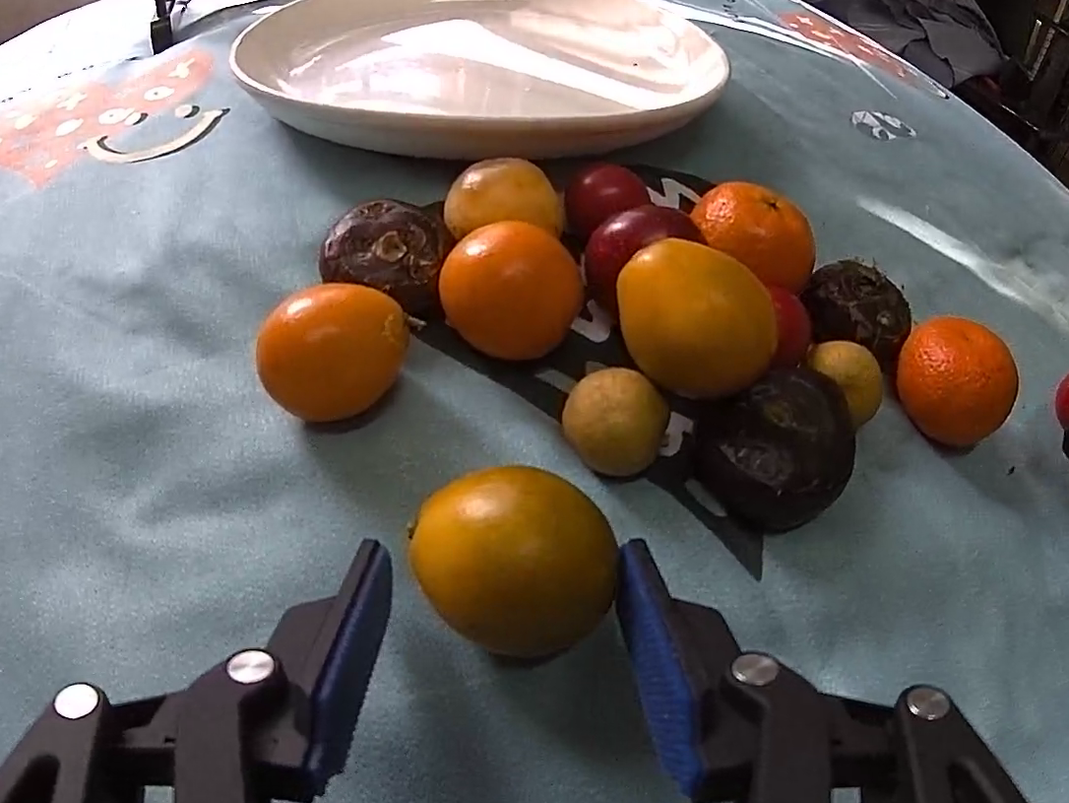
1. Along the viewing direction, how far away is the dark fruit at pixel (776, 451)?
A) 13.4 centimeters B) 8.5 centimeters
A
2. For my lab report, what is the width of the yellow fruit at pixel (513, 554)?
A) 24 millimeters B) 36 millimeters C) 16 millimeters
B
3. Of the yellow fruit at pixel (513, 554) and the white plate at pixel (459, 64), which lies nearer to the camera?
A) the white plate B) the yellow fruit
B
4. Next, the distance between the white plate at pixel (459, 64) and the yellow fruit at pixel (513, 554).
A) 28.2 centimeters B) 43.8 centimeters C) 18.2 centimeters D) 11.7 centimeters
A
